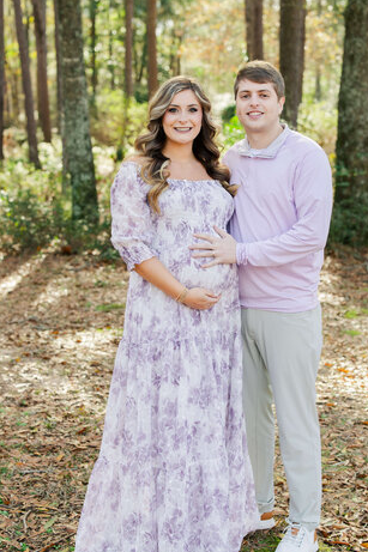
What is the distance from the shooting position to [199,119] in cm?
323

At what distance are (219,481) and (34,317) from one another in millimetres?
4908

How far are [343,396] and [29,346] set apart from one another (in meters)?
3.05

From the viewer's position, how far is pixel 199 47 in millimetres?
29913

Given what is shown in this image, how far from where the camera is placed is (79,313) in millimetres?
7930

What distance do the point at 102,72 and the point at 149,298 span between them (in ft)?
142

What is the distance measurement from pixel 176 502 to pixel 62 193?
929cm

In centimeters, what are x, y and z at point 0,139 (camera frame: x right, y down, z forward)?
(-567, -422, 2148)

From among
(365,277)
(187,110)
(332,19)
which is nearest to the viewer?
(187,110)

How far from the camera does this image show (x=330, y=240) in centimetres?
1035

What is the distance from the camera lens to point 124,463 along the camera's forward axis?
328cm

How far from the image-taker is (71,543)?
3603 mm

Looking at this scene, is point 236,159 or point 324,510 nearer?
point 236,159

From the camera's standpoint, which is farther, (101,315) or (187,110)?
(101,315)

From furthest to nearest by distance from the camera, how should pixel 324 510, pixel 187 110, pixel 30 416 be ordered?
1. pixel 30 416
2. pixel 324 510
3. pixel 187 110

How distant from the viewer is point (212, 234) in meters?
3.19

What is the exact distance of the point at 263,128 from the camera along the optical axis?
10.4ft

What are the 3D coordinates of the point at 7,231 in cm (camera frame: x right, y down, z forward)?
(-275, -69, 1085)

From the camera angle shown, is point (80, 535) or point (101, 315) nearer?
point (80, 535)

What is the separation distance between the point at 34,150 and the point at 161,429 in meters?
17.5

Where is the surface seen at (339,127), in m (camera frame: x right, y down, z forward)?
(2.38, -2.27, 10.48)

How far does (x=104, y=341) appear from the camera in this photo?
6927 mm

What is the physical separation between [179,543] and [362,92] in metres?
8.42
